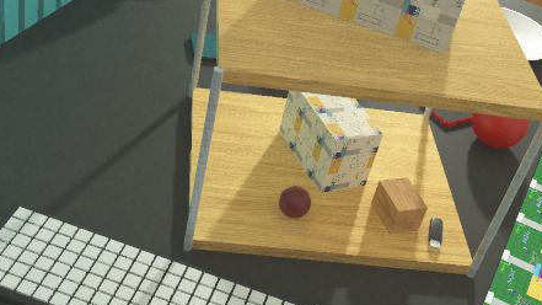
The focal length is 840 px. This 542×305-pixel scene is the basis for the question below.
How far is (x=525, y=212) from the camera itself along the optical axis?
2524 millimetres

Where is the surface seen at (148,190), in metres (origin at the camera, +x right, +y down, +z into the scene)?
(-0.154, 0.047, 1.049)

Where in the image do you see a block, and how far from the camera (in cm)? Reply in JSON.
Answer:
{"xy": [398, 205], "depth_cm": 103.0}

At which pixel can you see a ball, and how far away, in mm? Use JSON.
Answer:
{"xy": [295, 202], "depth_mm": 1010}

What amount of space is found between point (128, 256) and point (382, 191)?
329mm

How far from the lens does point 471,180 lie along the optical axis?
3.898ft

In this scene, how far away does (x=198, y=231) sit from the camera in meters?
0.99

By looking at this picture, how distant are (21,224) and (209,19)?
0.57 metres

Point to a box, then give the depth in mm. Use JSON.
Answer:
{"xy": [331, 139], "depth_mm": 1037}

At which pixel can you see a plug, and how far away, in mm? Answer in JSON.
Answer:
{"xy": [435, 233], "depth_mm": 1054}

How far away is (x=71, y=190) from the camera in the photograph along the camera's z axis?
1023 millimetres

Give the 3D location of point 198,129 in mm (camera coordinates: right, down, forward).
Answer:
(-98, -31, 1136)

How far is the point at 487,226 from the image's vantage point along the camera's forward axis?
1.12m

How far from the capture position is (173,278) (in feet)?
3.03

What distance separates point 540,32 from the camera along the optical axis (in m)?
1.53

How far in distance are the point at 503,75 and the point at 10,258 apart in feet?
1.87

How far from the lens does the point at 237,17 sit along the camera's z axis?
90.8 centimetres
